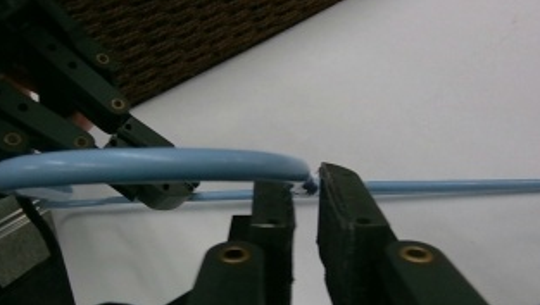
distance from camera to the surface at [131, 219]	10.0 inches
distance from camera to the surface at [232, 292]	2.4 inches
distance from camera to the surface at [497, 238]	7.4 inches
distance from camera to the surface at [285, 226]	3.0 inches
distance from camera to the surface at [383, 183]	8.9 inches
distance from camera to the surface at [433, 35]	13.2 inches
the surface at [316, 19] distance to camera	16.0 inches
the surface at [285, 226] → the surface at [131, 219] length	8.0 inches
